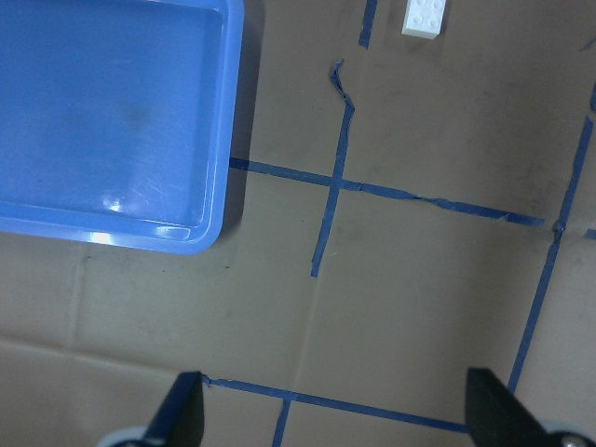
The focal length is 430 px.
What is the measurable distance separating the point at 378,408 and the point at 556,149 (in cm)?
32.9

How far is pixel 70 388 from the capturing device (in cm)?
48.1

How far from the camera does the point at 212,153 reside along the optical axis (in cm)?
43.7

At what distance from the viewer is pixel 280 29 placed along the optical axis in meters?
0.419

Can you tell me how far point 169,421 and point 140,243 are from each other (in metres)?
0.339

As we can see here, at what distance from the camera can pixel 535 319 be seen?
46.0 centimetres

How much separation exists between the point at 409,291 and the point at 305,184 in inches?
6.15

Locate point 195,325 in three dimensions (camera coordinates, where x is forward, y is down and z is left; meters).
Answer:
(0.467, 0.110, 0.113)

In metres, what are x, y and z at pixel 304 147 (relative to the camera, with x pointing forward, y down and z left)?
(0.436, -0.077, -0.004)

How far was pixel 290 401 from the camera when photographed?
18.81 inches

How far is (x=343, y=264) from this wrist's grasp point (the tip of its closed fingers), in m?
0.296

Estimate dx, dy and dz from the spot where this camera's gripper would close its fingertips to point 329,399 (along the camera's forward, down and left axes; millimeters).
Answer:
(316, 136, -20)

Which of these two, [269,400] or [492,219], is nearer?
[492,219]

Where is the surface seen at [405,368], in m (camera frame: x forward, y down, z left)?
(0.470, 0.157, -0.114)

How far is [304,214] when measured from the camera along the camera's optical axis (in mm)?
446

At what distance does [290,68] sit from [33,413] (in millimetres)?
473

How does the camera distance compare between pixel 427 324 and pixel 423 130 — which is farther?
pixel 427 324

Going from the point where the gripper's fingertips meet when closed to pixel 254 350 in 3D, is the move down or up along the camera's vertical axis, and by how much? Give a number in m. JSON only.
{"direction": "down", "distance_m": 0.080}

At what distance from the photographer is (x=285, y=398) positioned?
1.563 feet

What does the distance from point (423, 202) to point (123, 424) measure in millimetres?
411

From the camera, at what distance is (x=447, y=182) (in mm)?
439

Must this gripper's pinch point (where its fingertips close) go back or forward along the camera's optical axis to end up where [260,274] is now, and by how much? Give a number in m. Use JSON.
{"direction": "forward", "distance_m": 0.297}

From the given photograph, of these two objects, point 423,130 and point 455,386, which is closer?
point 423,130

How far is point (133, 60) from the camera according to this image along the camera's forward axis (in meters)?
0.427

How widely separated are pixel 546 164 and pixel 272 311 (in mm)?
318
